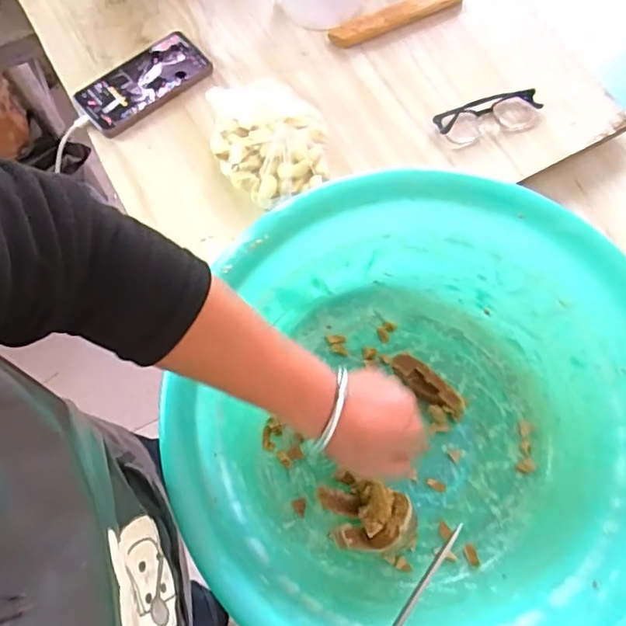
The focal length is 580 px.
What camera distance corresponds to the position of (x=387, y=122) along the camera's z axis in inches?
28.19

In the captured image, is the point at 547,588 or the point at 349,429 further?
the point at 547,588

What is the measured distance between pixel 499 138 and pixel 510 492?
41.1 centimetres

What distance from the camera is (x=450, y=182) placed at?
523 millimetres

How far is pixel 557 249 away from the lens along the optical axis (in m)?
0.522

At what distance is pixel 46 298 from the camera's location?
0.998 ft

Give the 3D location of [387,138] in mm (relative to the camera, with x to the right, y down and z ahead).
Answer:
(92, -215, 711)

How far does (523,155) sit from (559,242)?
0.744 ft

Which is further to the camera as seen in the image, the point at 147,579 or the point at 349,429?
the point at 349,429

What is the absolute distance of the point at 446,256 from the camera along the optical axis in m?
0.600

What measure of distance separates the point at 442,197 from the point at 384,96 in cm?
25.7

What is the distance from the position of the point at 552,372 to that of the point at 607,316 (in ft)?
0.327

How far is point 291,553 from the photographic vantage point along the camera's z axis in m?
0.526

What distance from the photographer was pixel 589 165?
2.311 ft

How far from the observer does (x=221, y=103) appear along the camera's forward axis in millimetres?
658

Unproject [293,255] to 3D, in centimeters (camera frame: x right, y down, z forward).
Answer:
(-1.8, -5.4, 55.0)

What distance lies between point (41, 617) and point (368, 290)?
489 mm

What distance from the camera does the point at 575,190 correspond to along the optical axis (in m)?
0.705

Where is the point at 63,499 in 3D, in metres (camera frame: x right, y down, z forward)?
(-0.099, 0.074, 0.228)

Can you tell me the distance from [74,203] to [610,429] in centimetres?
48.4

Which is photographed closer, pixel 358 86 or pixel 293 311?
pixel 293 311

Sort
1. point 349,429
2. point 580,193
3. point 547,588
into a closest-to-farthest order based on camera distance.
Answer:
point 349,429
point 547,588
point 580,193

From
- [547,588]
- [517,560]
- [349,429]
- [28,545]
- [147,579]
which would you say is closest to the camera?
[28,545]
